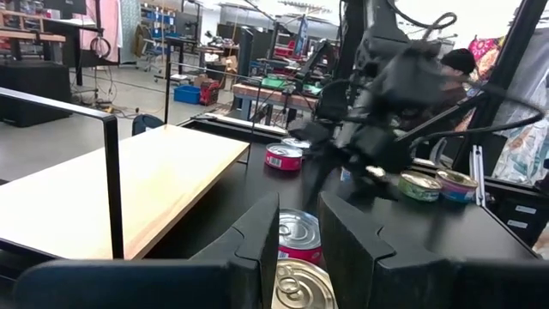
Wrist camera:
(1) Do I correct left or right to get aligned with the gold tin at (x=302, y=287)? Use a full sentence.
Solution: To grasp the gold tin at (x=302, y=287), the jaws have to slide right.
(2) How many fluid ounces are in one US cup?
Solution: There are 8 fluid ounces in one US cup.
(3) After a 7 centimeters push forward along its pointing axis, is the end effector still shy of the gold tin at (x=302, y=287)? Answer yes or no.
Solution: yes
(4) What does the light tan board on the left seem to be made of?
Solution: Wood
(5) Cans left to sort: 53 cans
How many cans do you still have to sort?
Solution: I still have 53 cans to sort.
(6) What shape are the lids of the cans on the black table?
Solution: Round
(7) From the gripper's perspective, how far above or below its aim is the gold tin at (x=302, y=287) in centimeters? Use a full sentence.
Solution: For the arm to point straight at the gold tin at (x=302, y=287), its up/down shift in the gripper's own frame is 15.2 centimeters down.
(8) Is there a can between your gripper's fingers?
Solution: Yes, there is a can between my gripper's fingers.
